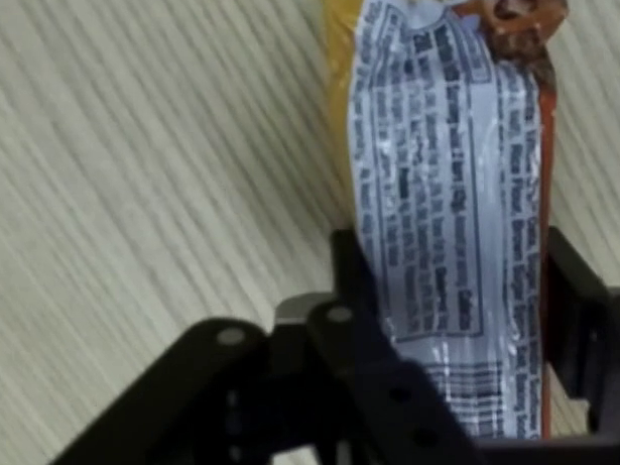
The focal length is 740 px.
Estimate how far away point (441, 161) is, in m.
0.14
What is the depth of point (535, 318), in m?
0.15
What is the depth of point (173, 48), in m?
0.17
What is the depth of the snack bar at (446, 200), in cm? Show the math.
Actual span: about 4.1 cm
Edges: (344, 196), (548, 204)
Span in the image = sqrt((548 - 344)^2 + (204 - 196)^2) = 204 px
Depth = focal length * actual span / span in the image = 740 * 4.1 / 204 = 14.9 cm
